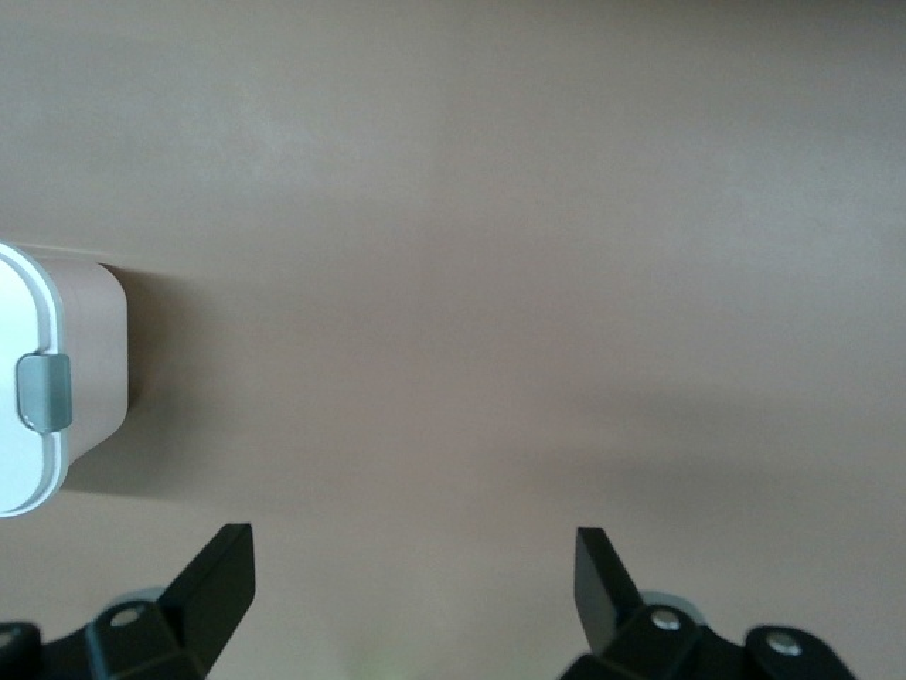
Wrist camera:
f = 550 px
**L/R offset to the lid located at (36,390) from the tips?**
left by 321mm

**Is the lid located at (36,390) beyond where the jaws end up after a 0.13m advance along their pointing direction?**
yes

